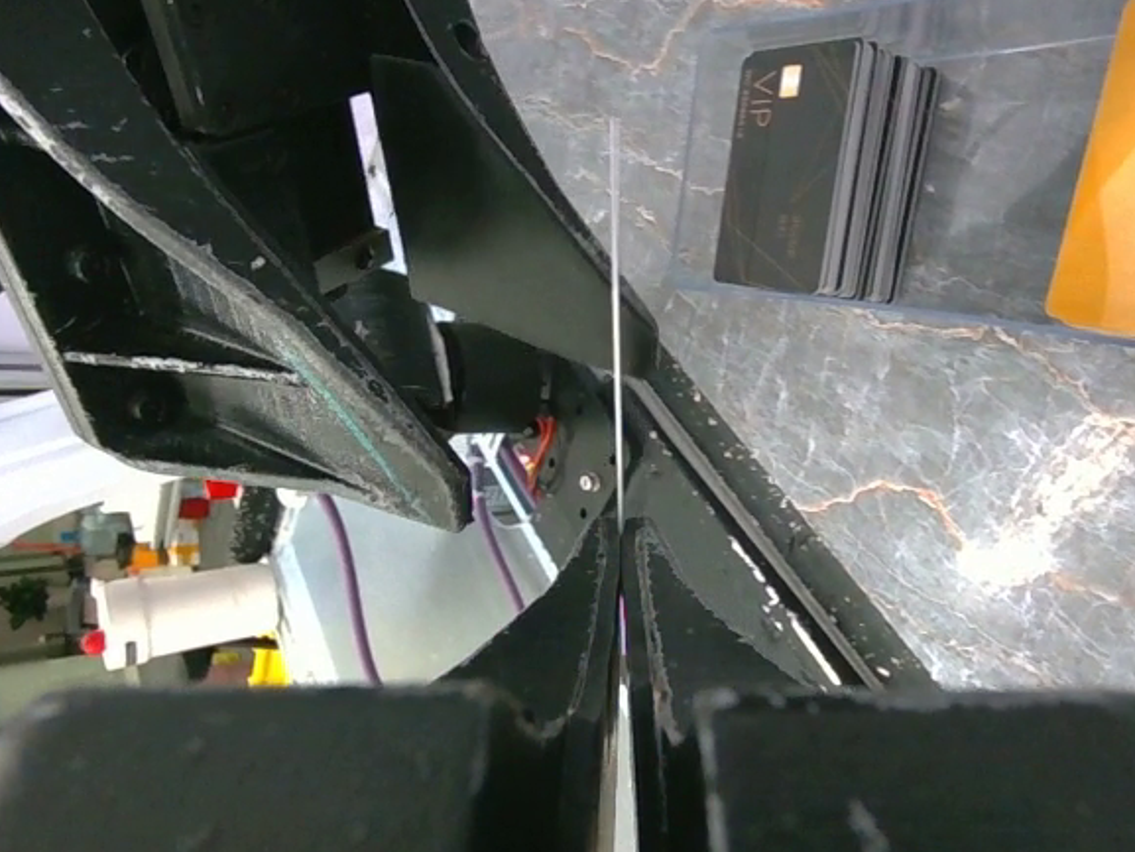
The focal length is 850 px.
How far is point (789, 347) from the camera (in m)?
0.363
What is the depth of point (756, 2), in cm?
37.3
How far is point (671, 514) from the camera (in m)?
0.422
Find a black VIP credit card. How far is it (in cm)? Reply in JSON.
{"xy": [799, 103], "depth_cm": 30.2}
